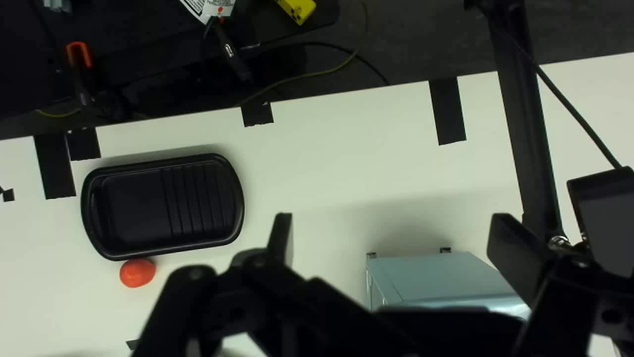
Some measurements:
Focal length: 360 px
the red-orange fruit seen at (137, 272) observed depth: 581 millimetres.
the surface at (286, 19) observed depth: 594 millimetres.
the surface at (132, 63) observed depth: 589 millimetres.
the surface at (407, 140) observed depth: 631 millimetres.
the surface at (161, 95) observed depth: 1249 millimetres.
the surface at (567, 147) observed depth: 651 millimetres.
